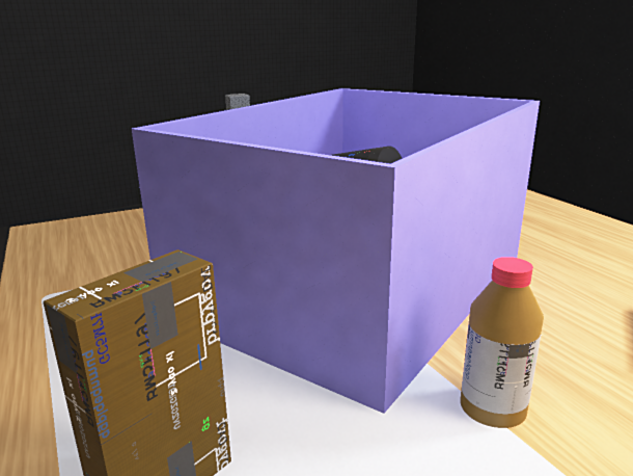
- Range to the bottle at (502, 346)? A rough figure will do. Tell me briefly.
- 420 millimetres from the camera.
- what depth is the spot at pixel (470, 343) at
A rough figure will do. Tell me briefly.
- Somewhere near 445 millimetres.
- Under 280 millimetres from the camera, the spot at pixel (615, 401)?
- No.
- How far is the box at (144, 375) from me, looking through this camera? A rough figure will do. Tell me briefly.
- It's roughly 329 millimetres from the lens.
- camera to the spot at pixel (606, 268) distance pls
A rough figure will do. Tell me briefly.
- Close to 736 millimetres.
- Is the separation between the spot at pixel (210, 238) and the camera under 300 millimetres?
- No.
